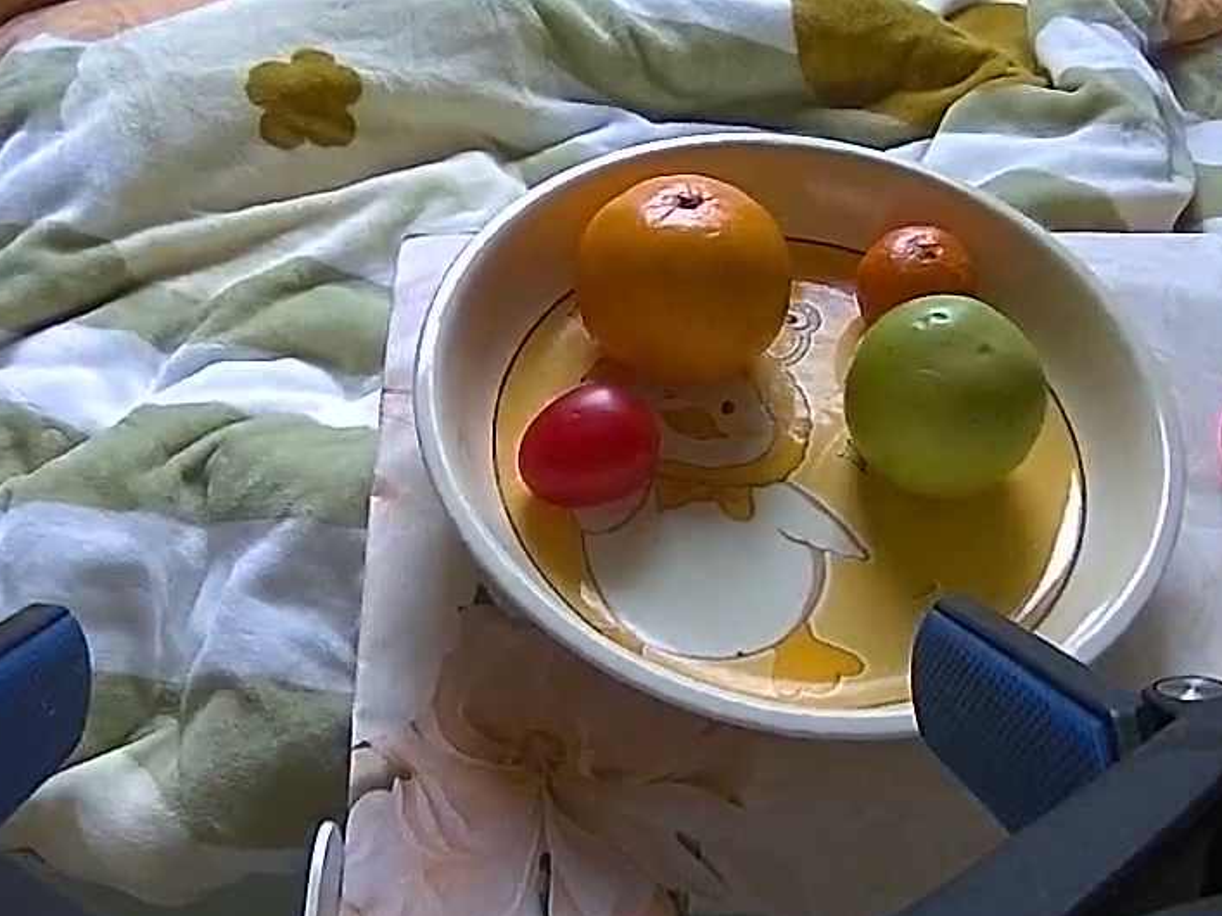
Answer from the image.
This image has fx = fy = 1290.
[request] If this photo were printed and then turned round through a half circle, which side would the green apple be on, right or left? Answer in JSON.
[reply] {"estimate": "left"}
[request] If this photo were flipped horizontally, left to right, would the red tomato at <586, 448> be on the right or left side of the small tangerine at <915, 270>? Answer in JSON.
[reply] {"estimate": "right"}
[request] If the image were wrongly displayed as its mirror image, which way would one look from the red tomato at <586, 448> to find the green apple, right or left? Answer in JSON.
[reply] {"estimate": "left"}
